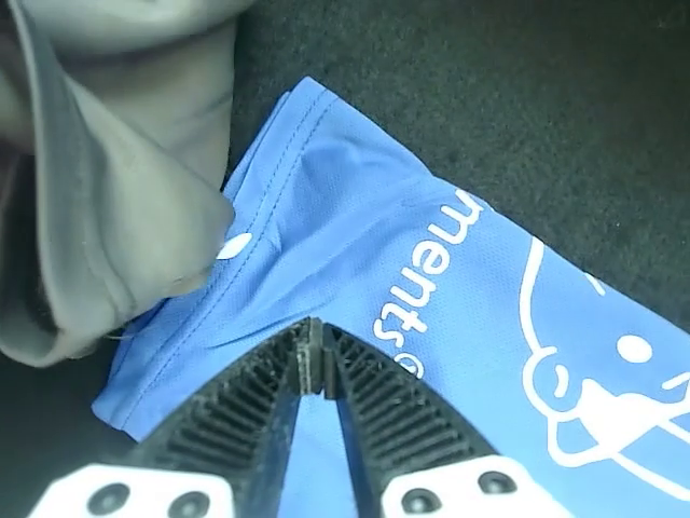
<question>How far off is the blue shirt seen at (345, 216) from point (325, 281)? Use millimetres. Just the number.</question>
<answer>29</answer>
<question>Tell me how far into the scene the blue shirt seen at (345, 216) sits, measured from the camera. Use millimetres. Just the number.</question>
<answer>208</answer>
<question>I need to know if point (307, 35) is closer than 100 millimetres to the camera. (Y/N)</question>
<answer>N</answer>
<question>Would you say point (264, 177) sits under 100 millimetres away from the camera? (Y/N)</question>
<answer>N</answer>
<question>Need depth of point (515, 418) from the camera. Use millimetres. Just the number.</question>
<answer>195</answer>
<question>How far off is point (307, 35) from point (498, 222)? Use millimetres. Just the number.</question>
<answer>117</answer>
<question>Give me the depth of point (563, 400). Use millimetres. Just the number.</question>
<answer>193</answer>
